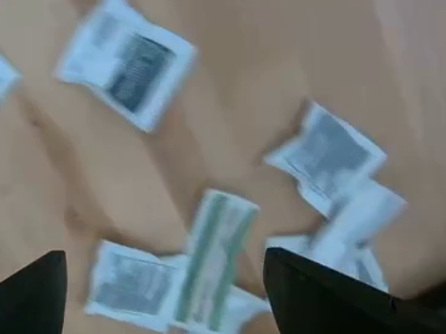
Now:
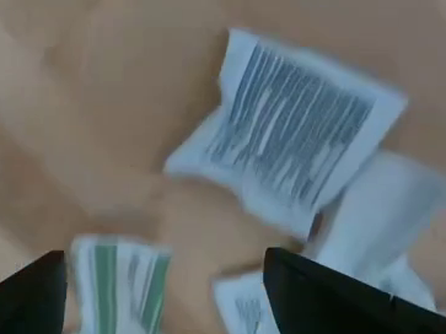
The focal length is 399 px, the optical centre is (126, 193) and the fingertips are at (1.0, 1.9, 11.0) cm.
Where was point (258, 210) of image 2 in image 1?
[306, 194]
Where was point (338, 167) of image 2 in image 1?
[348, 181]
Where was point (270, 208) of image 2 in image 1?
[312, 195]
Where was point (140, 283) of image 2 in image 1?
[235, 224]
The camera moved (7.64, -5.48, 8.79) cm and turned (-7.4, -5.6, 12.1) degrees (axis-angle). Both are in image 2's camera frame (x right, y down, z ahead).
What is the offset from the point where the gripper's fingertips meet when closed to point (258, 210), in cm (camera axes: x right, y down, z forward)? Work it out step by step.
In image 1: (306, 194)
Lens distortion: small
Corrected for the turn = (306, 194) rotated by (7.4, 5.6, -12.1) degrees = (348, 96)
Shift in y = 96 - 210 = -114 px
Pixels from centre = 96 - 193 = -97 px
Depth = (focal length * move down - pixels from centre * move ahead) / shift = (399 * (-5.48) - (-97) * 8.79) / (-114) = (-2186.52 - (-852.63)) / (-114) = -1333.89 / (-114) = 11.7 cm
Right of the camera = (x - centre x) * depth / focal length = (258 - 126) * 11.7 / 399 = 3.9 cm
Down from the camera = (y - centre y) * depth / focal length = (210 - 193) * 11.7 / 399 = 0.5 cm
From the fingertips = (right, down, depth) - fingertips = (3.9, 0.5, 11.7) - (1.0, 1.9, 11.0) = (2.9, -1.4, 0.7) cm
Would closing now pinch that exact spot? maybe
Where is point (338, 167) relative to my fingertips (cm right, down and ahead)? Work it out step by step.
In image 1: (348, 181)
Lens distortion: small
Corrected for the turn = (348, 181) rotated by (7.4, 5.6, -12.1) degrees = (393, 72)
Shift in y = 72 - 167 = -95 px
Pixels from centre = 72 - 193 = -121 px
Depth = (focal length * move down - pixels from centre * move ahead) / shift = (399 * (-5.48) - (-121) * 8.79) / (-95) = (-2186.52 - (-1063.59)) / (-95) = -1122.93 / (-95) = 11.8 cm
Right of the camera = (x - centre x) * depth / focal length = (338 - 126) * 11.8 / 399 = 6.3 cm
Down from the camera = (y - centre y) * depth / focal length = (167 - 193) * 11.8 / 399 = -0.8 cm
From the fingertips = (right, down, depth) - fingertips = (6.3, -0.8, 11.8) - (1.0, 1.9, 11.0) = (5.3, -2.7, 0.8) cm
Would closing now pinch that exact spot? no
